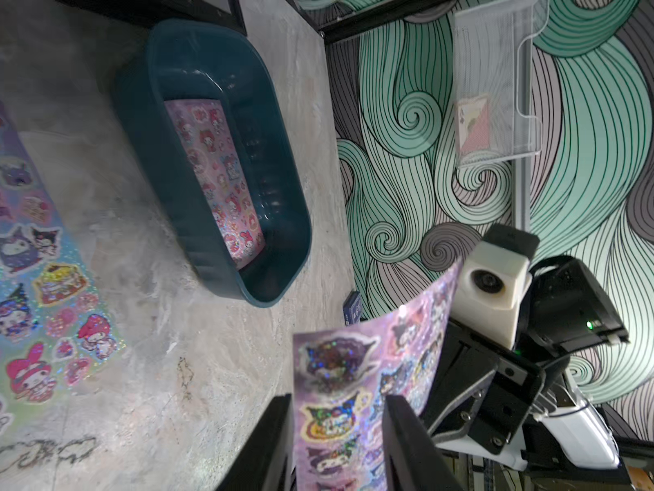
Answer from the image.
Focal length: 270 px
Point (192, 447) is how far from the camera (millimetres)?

The camera is 277 mm from point (192, 447).

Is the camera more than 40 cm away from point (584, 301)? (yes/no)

no

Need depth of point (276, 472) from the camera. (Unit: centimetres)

Maybe 7.4 cm.

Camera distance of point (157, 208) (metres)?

It's about 0.263 m away.

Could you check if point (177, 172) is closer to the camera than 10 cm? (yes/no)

no

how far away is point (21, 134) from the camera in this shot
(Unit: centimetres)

Depth: 18.4 cm.

